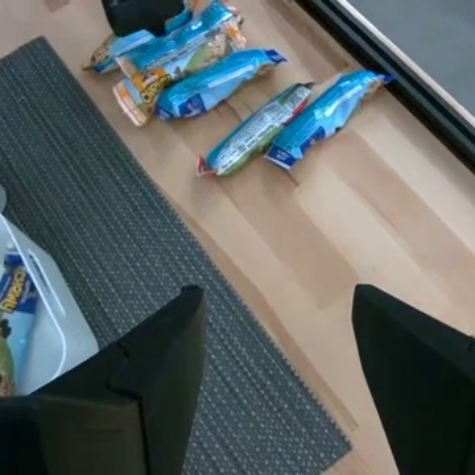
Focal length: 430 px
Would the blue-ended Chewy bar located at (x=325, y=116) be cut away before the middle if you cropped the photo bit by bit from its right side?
yes
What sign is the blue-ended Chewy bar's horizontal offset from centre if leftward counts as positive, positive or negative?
negative
